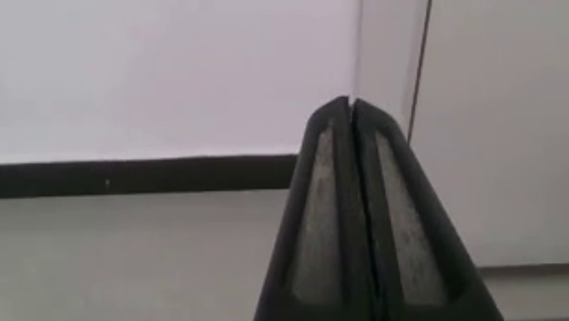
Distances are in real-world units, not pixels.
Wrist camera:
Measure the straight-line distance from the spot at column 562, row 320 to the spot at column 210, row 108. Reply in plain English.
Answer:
About 25.5 in apart.
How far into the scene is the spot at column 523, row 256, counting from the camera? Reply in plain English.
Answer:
Somewhere near 31.4 in.
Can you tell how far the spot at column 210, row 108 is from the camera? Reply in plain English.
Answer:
Roughly 39.0 in.
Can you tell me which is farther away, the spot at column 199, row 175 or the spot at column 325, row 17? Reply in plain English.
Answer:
The spot at column 199, row 175 is the farther one.
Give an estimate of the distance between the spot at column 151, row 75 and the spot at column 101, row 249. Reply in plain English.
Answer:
My estimate is 12.2 in.
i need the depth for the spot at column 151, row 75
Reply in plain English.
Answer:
37.1 in or so.
